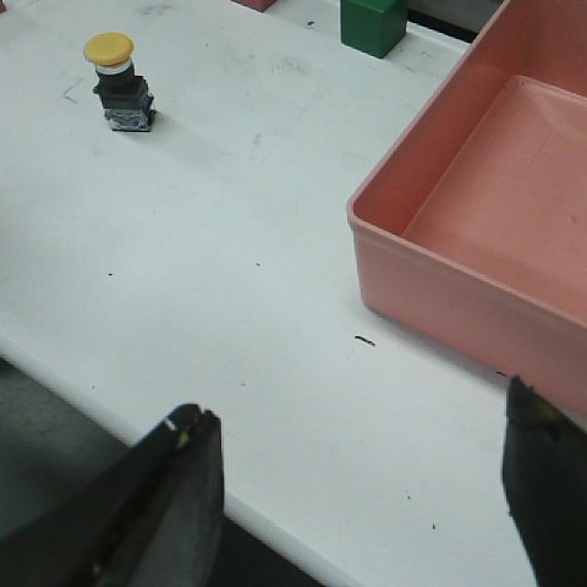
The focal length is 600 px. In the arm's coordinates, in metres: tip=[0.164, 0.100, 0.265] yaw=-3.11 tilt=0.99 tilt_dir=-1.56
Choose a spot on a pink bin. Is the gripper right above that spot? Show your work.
Pink bin: at (548, 225)
Going straight down, the gripper lands: below the image
Error right in the image ≈ 0.156 m
Error up in the image ≈ 0.267 m
Image right, in the arm's axes = (cos(yaw), sin(yaw)) = (cos(-3.11), sin(-3.11)) = (-1.000, -0.032)
Image up, in the arm's axes = (-sin(yaw), cos(yaw)) = (0.032, -1.000)
Move = error right · image right + error up · image up = 0.156 · (-1.000, -0.032) + 0.267 · (0.032, -1.000) = (-0.147, -0.272) m
Target = tip + move = (0.164, 0.100) + (-0.147, -0.272) = (0.017, -0.172) m
Distance to move = √((-0.147)² + (-0.272)²) = 0.309 m
Lined up (within 0.02 m)? 0.309 ≥ 0.02, so no
